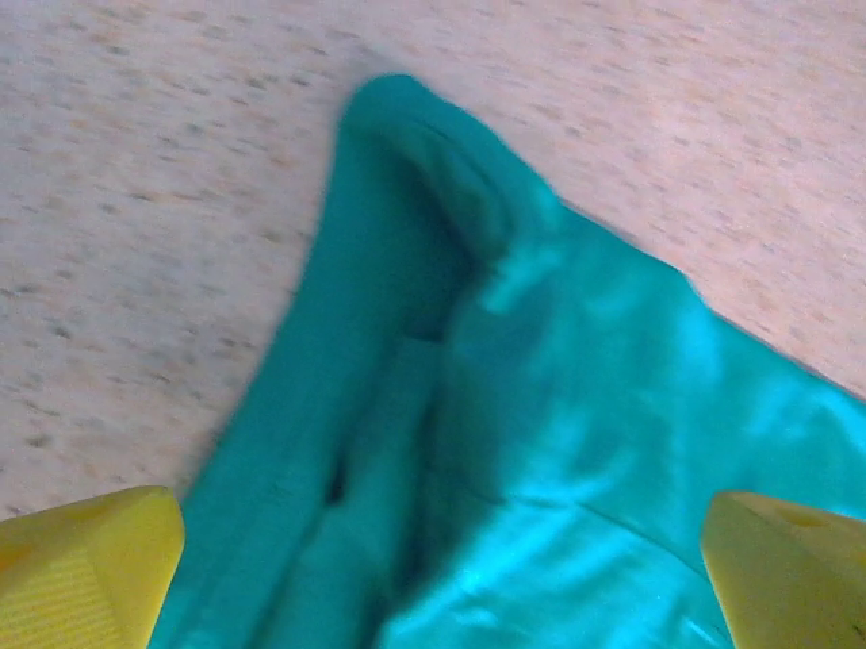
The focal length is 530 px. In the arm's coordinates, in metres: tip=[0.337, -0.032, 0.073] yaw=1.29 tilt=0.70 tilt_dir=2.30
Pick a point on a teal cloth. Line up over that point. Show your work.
Teal cloth: pixel (489, 429)
Where the gripper would land: (365, 473)
Gap right in the picture ≈ 0.022 m
Gap up in the picture ≈ 0.013 m
Picture right, in the arm's axes = (cos(yaw), sin(yaw)) = (cos(1.29), sin(1.29)) = (0.277, 0.961)
Picture up, in the arm's axes = (-sin(yaw), cos(yaw)) = (-0.961, 0.277)
Move = gap right * picture right + gap up * picture up = 0.022 * (0.277, 0.961) + 0.013 * (-0.961, 0.277) = (-0.006, 0.025) m
Goal = tip + move = (0.337, -0.032) + (-0.006, 0.025) = (0.331, -0.007) m
Distance to move = sqrt((-0.006)^2 + 0.025^2) = 0.026 m
Lined up already (within 0.02 m)? 0.026 >= 0.02, so no
